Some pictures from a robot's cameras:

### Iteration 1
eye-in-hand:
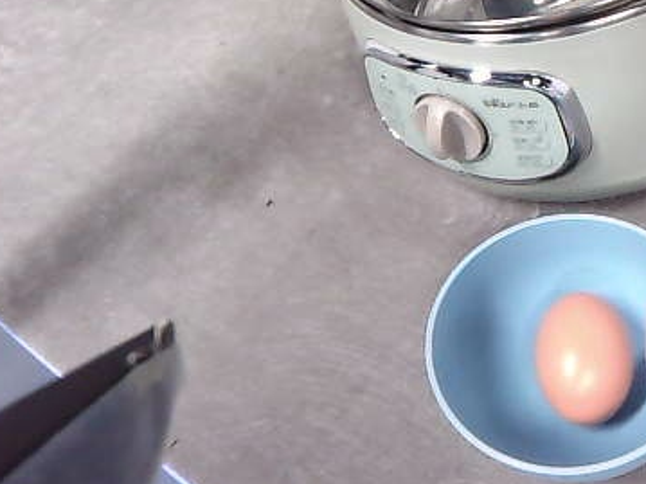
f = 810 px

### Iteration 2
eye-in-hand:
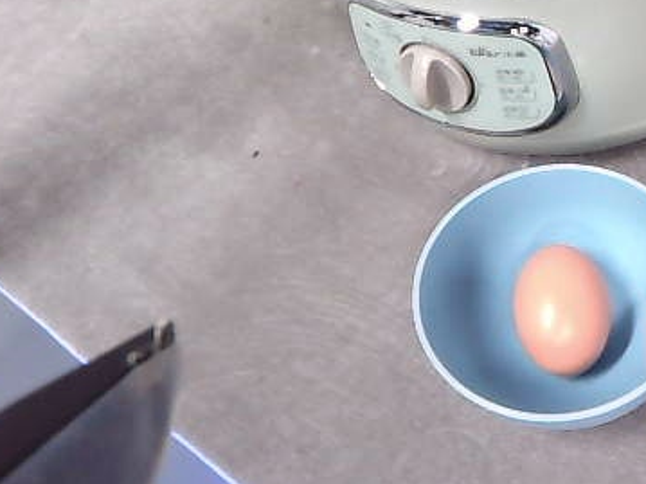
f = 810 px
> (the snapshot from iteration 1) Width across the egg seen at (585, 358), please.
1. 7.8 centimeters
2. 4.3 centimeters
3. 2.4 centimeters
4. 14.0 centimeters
2
